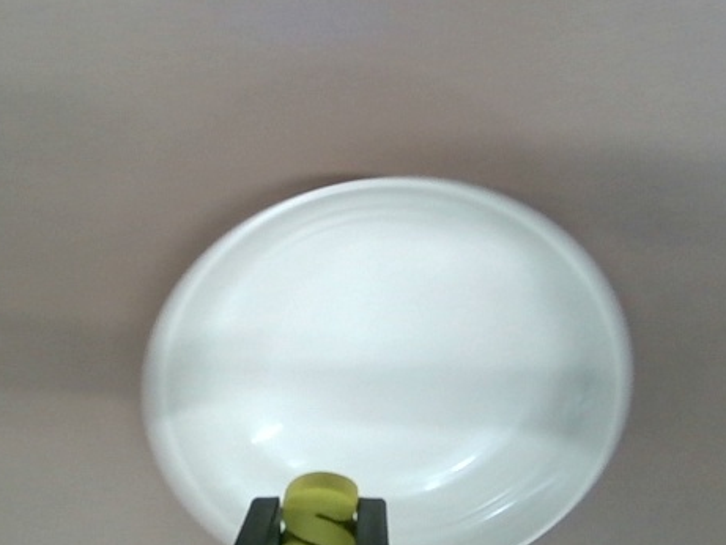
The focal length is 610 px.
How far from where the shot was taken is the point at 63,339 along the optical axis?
0.263 meters

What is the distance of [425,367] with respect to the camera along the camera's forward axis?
268 millimetres

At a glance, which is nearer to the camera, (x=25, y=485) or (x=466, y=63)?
(x=466, y=63)

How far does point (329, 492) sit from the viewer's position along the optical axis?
0.146m

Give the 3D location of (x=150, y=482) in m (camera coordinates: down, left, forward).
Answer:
(0.103, 0.104, 0.290)

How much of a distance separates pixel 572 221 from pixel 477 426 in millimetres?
102

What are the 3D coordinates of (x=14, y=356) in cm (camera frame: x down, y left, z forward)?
(3.7, 15.4, 26.5)

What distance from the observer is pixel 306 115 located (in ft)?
0.768

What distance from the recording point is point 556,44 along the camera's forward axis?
8.97 inches

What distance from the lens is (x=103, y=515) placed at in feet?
0.970

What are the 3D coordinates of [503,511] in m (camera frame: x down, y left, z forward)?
(0.115, -0.067, 0.285)

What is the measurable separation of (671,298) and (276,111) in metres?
0.184

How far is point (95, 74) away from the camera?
0.746 feet

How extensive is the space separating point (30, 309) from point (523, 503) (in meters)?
0.239

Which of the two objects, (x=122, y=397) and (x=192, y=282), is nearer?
(x=192, y=282)

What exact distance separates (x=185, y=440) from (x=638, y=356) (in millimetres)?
206

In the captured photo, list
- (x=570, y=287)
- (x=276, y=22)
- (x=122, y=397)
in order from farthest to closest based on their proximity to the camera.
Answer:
(x=122, y=397)
(x=570, y=287)
(x=276, y=22)

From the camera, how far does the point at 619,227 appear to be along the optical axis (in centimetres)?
25.2

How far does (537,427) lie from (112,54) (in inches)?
9.18

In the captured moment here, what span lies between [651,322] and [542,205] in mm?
75

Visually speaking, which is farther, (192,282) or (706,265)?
(706,265)

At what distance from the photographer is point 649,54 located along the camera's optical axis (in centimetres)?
23.0

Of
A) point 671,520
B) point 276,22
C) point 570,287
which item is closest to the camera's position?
point 276,22
